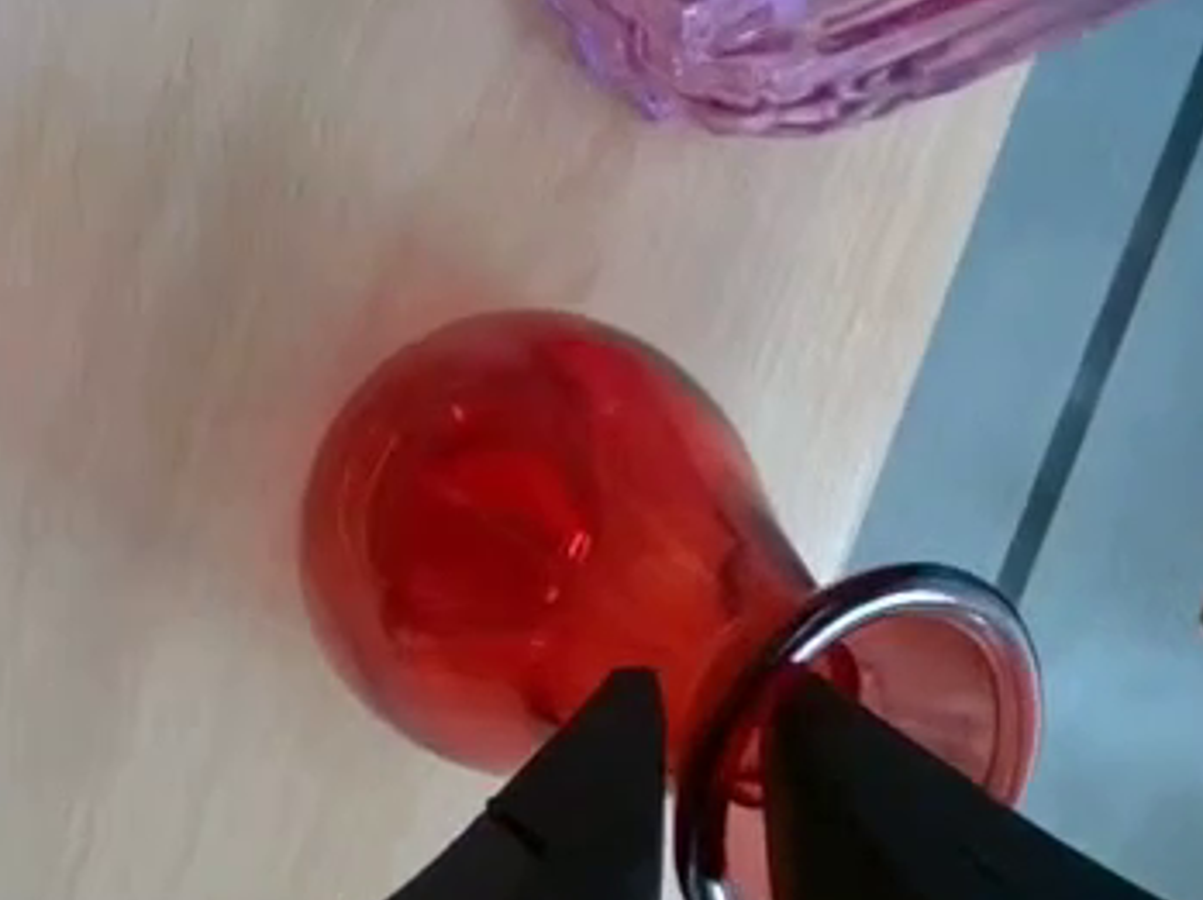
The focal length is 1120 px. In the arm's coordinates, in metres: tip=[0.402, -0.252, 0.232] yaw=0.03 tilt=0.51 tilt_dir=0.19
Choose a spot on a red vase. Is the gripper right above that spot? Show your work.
Red vase: pixel (542, 543)
Where the gripper would land: (590, 624)
Error right in the image ≈ -0.001 m
Error up in the image ≈ 0.007 m
Image right, in the arm's axes = (cos(yaw), sin(yaw)) = (cos(0.03), sin(0.03)) = (1.000, 0.030)
Image up, in the arm's axes = (-sin(yaw), cos(yaw)) = (-0.030, 1.000)
Move = error right × image right + error up × image up = -0.001 × (1.000, 0.030) + 0.007 × (-0.030, 1.000) = (-0.001, 0.007) m
Target = tip + move = (0.402, -0.252) + (-0.001, 0.007) = (0.401, -0.245) m
Length of the move = √((-0.001)² + 0.007²) = 0.007 m
Lined up (within 0.02 m)? 0.007 < 0.02, so yes
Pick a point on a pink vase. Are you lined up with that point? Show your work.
Pink vase: pixel (766, 15)
Where the gripper would land: (590, 624)
Error right in the image ≈ 0.035 m
Error up in the image ≈ 0.070 m
Image right, in the arm's axes = (cos(yaw), sin(yaw)) = (cos(0.03), sin(0.03)) = (1.000, 0.030)
Image up, in the arm's axes = (-sin(yaw), cos(yaw)) = (-0.030, 1.000)
Move = error right × image right + error up × image up = 0.035 × (1.000, 0.030) + 0.070 × (-0.030, 1.000) = (0.033, 0.071) m
Target = tip + move = (0.402, -0.252) + (0.033, 0.071) = (0.435, -0.181) m
Length of the move = √(0.033² + 0.071²) = 0.078 m
Lined up (within 0.02 m)? 0.078 ≥ 0.02, so no
